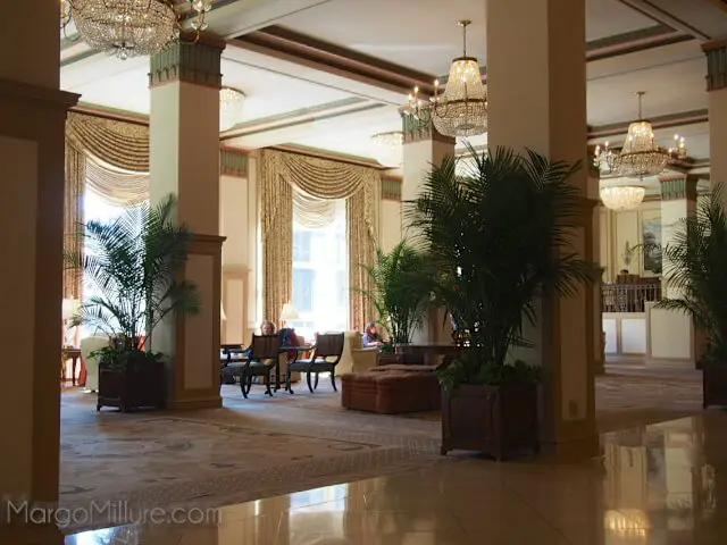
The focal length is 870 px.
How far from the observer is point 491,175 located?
703 centimetres

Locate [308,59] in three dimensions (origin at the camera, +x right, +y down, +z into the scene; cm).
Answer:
(-79, -305, 1246)

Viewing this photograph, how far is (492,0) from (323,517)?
495cm

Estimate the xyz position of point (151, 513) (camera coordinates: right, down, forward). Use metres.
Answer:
(-1.21, 1.38, 4.99)

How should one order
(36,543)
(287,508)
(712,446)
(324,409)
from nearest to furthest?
1. (36,543)
2. (287,508)
3. (712,446)
4. (324,409)

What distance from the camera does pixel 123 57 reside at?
28.4 feet

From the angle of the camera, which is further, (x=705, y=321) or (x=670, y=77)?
(x=670, y=77)

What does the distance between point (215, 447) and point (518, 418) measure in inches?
103

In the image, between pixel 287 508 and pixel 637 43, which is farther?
pixel 637 43

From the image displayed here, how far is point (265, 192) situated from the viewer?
18.8 m

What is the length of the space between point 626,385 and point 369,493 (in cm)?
982

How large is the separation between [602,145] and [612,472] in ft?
42.1

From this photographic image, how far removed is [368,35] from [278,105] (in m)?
4.08

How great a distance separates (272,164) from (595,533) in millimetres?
15284

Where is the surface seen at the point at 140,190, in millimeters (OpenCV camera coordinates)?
(-4291, -1583, 16734)

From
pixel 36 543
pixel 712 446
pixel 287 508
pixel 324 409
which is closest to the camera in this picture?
pixel 36 543

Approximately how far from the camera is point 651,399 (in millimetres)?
11984

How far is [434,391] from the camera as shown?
1107 cm

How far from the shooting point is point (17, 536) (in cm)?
418

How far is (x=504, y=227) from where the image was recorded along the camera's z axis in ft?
22.7

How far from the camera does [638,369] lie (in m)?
18.5

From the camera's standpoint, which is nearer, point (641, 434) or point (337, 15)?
point (641, 434)

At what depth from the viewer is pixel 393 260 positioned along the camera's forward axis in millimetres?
14539
